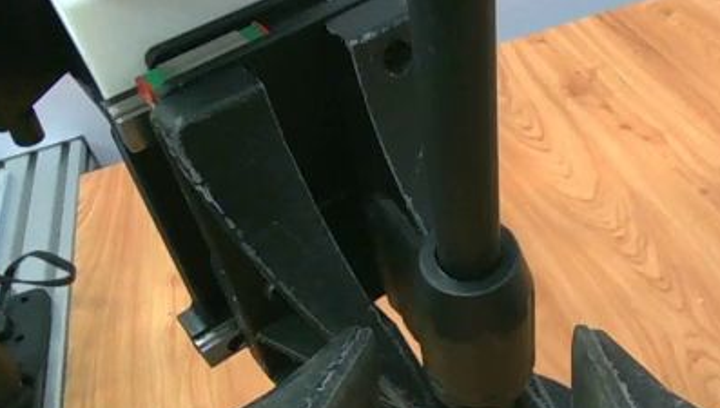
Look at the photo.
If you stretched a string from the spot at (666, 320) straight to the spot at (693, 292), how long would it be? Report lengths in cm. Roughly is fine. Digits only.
3
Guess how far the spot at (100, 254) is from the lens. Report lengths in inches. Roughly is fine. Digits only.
25
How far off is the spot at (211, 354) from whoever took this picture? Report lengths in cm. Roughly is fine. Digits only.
23
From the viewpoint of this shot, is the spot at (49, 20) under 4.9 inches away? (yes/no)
no
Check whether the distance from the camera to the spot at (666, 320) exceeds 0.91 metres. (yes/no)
no
